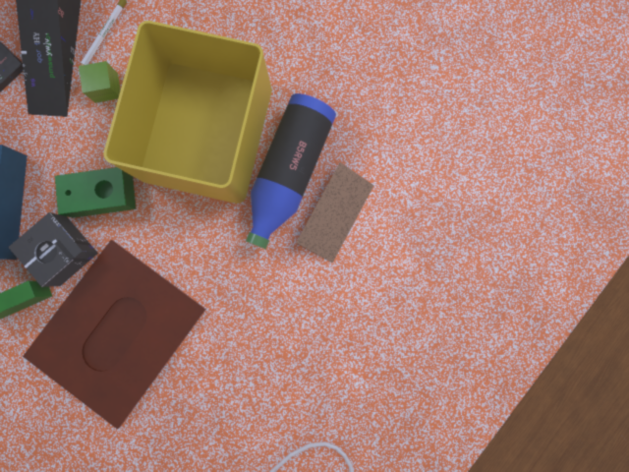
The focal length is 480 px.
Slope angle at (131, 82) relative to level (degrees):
89
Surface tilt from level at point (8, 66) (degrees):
1
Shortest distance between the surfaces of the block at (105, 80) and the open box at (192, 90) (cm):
5.3
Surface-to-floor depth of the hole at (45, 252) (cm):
0.9
